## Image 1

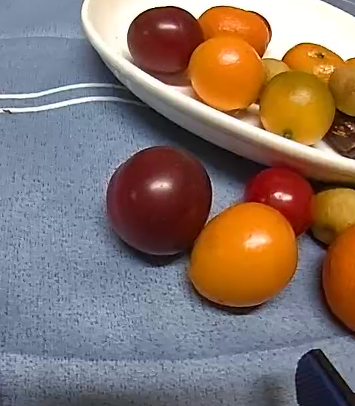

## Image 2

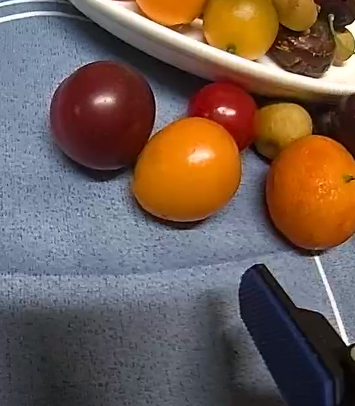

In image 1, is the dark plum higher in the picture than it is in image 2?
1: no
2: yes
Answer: 1
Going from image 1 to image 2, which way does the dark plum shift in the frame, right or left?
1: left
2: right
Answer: 1
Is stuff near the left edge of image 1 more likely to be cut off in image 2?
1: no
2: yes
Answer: 2
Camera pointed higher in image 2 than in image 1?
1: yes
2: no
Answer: 2
